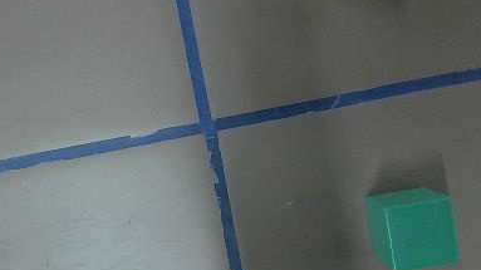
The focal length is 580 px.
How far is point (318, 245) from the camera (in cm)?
47.4
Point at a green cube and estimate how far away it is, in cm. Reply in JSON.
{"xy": [413, 232], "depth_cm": 42.3}
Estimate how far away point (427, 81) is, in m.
0.460
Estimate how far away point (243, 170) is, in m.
0.469
